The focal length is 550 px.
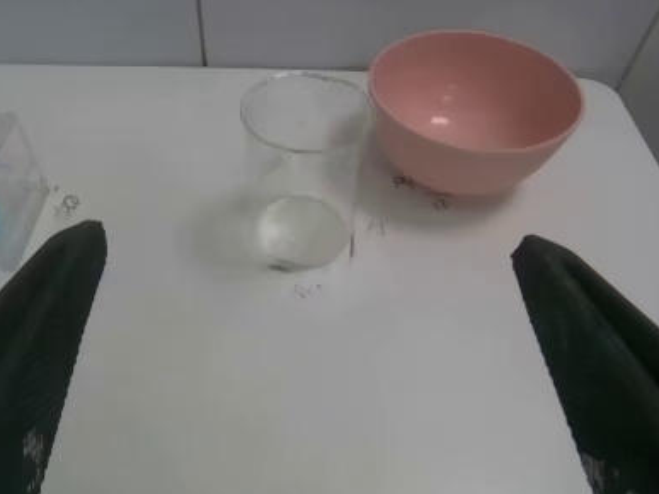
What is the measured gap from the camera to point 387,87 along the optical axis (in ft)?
1.44

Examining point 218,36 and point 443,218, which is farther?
point 218,36

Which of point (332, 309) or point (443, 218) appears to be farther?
point (443, 218)

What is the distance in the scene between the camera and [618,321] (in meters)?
0.10

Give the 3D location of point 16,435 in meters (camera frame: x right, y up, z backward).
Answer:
(-0.046, -0.028, -0.075)

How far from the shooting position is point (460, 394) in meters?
0.33

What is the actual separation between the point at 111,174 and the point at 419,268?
0.25 m

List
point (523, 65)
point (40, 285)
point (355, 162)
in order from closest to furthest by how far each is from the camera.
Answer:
1. point (40, 285)
2. point (355, 162)
3. point (523, 65)

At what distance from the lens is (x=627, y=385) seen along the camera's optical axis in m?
0.09

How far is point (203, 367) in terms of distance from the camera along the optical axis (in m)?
0.33

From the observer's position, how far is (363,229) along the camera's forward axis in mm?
410

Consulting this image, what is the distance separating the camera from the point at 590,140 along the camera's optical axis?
0.50 m

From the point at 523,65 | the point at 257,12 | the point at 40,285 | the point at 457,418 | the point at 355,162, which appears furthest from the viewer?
the point at 257,12

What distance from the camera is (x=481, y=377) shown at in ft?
1.11

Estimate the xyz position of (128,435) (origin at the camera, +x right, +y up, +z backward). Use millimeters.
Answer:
(-112, -105, -294)

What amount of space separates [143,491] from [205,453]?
0.121ft

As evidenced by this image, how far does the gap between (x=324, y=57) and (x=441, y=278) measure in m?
0.26

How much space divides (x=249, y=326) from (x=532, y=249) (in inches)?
9.89

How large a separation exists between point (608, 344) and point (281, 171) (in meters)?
0.25

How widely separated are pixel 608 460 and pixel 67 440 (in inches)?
11.12

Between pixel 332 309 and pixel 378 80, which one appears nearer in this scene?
pixel 332 309

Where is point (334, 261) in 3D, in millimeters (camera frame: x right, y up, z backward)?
(3, -10, -388)

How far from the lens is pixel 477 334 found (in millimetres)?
359
